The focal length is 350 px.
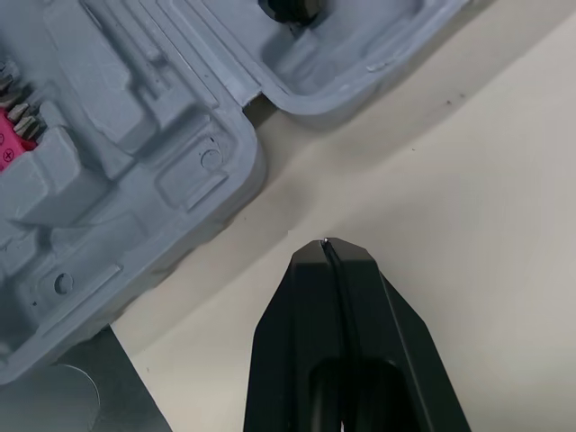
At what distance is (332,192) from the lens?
0.390 ft

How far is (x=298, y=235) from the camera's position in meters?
0.12

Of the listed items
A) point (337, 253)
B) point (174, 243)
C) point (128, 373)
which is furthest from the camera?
point (128, 373)

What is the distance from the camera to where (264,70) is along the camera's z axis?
0.350 feet

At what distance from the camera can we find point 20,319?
126 mm

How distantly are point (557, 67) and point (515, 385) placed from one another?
0.314 ft

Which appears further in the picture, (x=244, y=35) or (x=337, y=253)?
(x=244, y=35)

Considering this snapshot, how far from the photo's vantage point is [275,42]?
11.7cm

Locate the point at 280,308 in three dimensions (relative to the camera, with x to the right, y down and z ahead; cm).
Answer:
(-0.2, 1.7, 6.9)

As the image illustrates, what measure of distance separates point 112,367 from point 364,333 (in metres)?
0.11

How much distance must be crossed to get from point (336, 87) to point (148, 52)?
0.07 meters

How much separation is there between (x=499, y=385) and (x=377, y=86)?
9.2cm

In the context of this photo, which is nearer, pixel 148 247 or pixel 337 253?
pixel 337 253

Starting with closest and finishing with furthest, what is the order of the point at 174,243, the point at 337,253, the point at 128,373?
the point at 337,253
the point at 174,243
the point at 128,373

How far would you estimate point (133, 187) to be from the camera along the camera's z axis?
129mm

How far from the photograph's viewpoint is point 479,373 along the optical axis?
9.9 cm

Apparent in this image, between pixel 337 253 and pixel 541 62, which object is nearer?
pixel 337 253

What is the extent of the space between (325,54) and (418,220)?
62 mm

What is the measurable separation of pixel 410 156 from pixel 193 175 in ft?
0.24

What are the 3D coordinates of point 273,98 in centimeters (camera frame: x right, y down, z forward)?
(-0.5, -3.6, 10.3)

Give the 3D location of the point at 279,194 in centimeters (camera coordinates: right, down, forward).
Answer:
(-0.4, -0.9, 12.3)

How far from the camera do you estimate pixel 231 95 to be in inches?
4.19

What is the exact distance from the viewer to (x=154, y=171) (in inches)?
5.01
